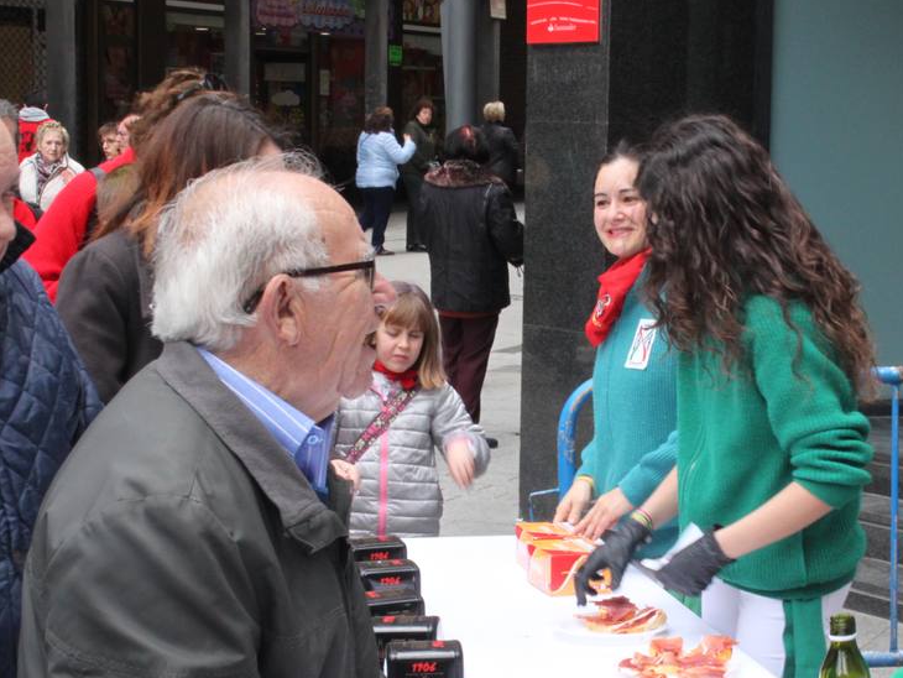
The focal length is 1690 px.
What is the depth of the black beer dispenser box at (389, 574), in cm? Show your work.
Opposite edges: (359, 575), (420, 575)
Real span ≈ 13.8 cm
Span in the image = 420 - 359 = 61 px
Depth = focal length * real span / span in the image = 1690 * 13.8 / 61 = 382.3 cm
